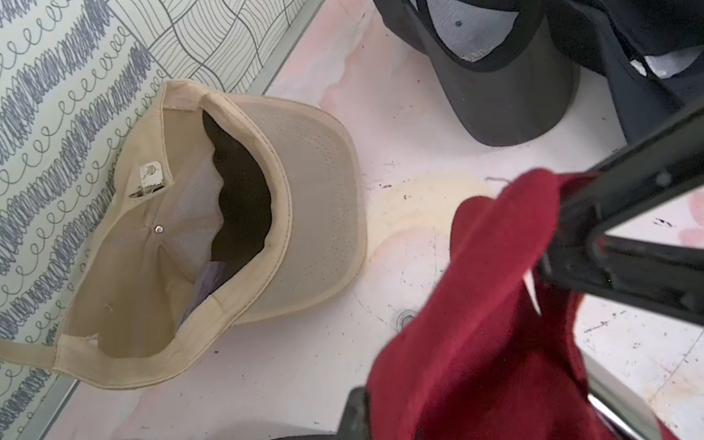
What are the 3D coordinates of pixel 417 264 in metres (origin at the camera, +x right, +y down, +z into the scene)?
(0.061, 0.036, 0.412)

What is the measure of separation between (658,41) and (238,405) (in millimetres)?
500

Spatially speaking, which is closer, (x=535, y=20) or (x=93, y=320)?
(x=93, y=320)

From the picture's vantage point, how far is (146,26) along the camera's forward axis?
406 mm

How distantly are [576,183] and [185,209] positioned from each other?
43.3 cm

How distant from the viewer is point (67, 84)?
1.211 feet

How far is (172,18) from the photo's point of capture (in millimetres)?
424

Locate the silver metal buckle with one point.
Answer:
[625, 413]

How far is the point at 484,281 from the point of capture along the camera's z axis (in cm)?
7.9

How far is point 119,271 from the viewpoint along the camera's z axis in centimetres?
41.1

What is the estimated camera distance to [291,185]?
41.3 centimetres

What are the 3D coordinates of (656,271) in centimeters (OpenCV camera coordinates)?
(7.1, 1.1, 10.1)

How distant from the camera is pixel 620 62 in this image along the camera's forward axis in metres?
0.342

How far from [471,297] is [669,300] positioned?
0.182 ft

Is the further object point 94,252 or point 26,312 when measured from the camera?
point 26,312

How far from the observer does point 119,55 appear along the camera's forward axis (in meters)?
0.395

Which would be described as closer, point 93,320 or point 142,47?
point 93,320

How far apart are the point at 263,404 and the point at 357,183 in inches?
7.83

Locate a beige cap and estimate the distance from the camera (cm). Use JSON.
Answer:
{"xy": [218, 222], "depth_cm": 46.8}
